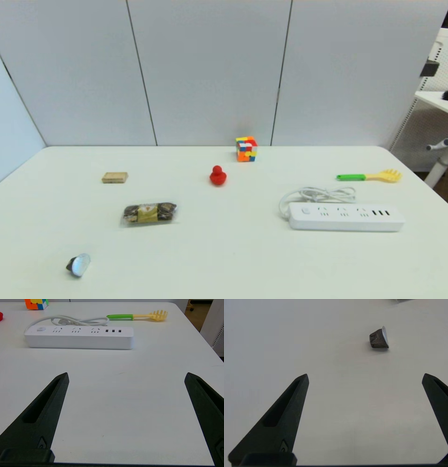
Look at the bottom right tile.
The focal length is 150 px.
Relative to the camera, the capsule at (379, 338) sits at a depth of 23.6 centimetres.
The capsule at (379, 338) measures 2.8 centimetres across.
